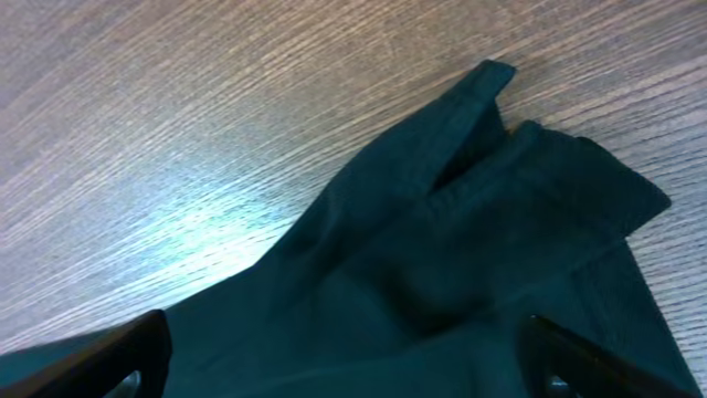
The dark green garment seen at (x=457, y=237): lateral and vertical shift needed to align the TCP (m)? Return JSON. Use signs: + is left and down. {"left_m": -0.041, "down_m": -0.001}
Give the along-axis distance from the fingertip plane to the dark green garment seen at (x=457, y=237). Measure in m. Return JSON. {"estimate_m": 0.046}
